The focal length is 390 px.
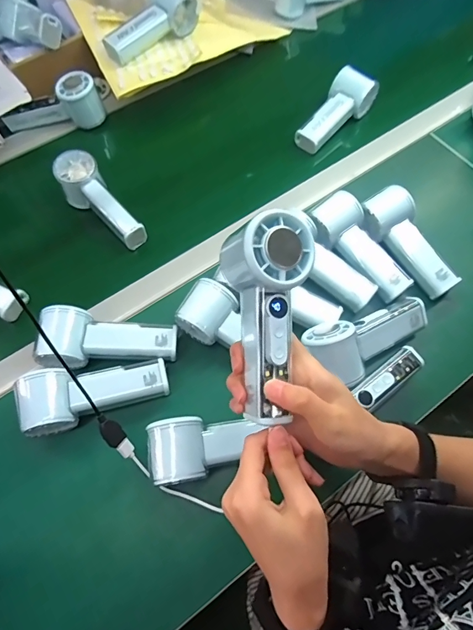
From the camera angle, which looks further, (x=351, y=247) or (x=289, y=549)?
(x=351, y=247)

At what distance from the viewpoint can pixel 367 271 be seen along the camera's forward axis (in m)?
0.484

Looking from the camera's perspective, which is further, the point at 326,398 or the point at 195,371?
the point at 195,371

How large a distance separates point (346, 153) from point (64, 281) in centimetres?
58.9

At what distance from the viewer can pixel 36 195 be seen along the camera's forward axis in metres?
0.708

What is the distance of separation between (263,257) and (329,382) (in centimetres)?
10.2

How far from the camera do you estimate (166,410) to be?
1.398 feet

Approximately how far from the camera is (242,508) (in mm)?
252

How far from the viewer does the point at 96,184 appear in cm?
52.3

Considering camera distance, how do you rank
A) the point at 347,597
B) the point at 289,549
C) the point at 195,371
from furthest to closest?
the point at 195,371 → the point at 347,597 → the point at 289,549

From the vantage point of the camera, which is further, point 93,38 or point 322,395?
point 93,38

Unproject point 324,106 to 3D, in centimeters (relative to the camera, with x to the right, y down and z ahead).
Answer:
(13.7, -32.4, 60.3)

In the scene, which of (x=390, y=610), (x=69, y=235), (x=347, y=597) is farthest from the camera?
(x=69, y=235)

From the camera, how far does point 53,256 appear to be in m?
0.759

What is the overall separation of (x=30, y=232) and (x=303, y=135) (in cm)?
51.6

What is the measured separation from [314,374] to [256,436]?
6.2cm

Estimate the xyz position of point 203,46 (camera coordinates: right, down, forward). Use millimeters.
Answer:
(-53, -430, 620)

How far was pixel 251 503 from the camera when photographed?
0.252 meters

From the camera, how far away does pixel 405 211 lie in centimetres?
49.0

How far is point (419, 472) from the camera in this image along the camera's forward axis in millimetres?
317

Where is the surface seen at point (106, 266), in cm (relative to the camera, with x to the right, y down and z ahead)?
(-27.4, -10.2, 82.3)

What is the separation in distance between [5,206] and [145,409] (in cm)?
49.4

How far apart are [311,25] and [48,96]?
507mm
